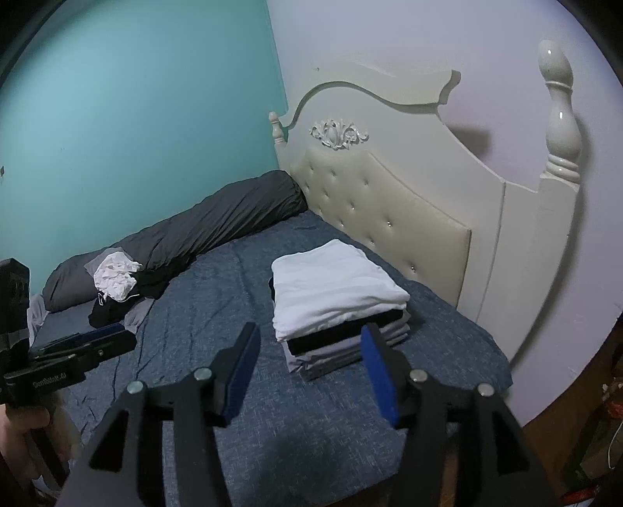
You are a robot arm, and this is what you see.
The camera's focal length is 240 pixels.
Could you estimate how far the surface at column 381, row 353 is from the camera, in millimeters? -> 92 millimeters
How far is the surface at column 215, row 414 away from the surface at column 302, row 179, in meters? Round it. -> 1.13 meters
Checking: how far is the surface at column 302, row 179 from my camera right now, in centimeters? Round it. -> 109 centimeters
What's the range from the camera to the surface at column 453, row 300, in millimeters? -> 467 millimeters
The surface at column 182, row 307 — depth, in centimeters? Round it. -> 76 centimeters
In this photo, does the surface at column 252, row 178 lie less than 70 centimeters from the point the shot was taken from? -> No
